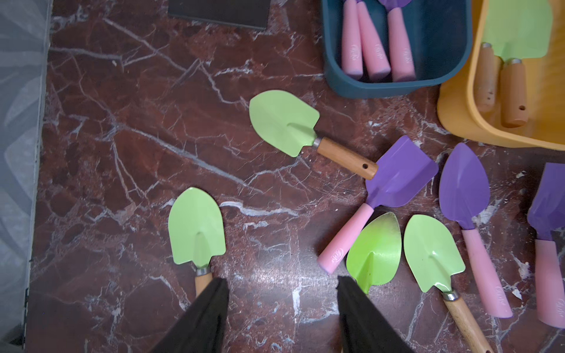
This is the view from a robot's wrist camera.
From the camera's view, is the claim 'the purple shovel near 463,183 is not right of the green shovel near 197,236' mistaken?
=> Yes
Which side should I shove the yellow plastic tub near 462,119 from, right or left, so it slides out of the frame across the closer side edge?
=> Left
If this photo were rotated 90 degrees counterclockwise, would the green shovel near 197,236 be below or above the purple shovel near 463,183?
=> Below
